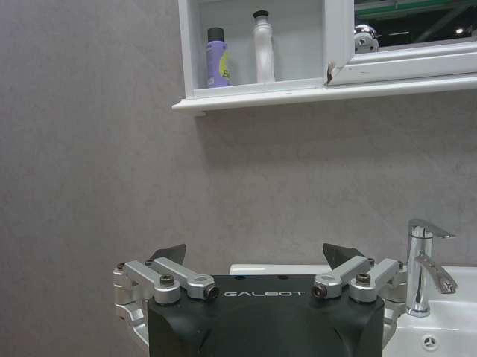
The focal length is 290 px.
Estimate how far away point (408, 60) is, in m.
0.500
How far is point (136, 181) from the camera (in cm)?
74.4
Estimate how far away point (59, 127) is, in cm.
76.5
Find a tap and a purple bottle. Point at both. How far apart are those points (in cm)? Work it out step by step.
Tap: at (422, 269), depth ≈ 55.5 cm
Purple bottle: at (219, 76), depth ≈ 59.5 cm
Difference in the image plane ≈ 55.0 cm
Depth difference = 59.5 - 55.5 = 4.0 cm
Distance = √(difference in the image plane² + depth difference²) = √(55.0² + 4.0²) = 55.1 cm
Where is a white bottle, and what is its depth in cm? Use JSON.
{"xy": [262, 31], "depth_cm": 58.4}
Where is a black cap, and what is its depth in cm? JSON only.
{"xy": [214, 33], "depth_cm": 58.5}
